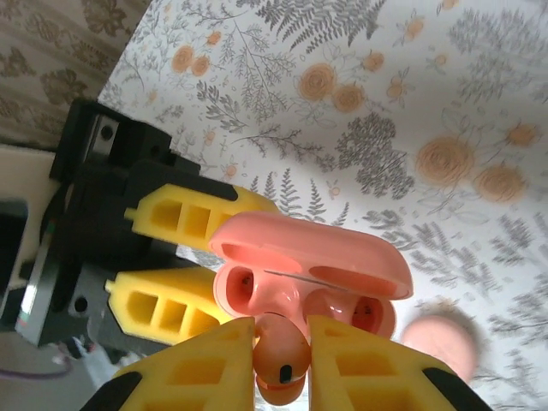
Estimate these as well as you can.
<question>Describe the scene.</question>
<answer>Two pairs of yellow gripper fingers are at work over a surface covered with a floral print of orange roses and grey leaves. One pair, on a black mount, is at an open pink earbud case, while the other pair is at a pink earbud in front of it. A round pink object lies on the surface to the right.</answer>
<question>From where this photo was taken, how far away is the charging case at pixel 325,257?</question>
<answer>0.088 m.</answer>
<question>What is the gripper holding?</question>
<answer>The gripper at the bottom is holding a pink earbud between its yellow fingers.</answer>
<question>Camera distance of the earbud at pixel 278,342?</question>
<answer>0.080 m.</answer>
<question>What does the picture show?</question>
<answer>Yellow robot grippers handling a pink earbud and its open case above a floral-patterned surface.</answer>
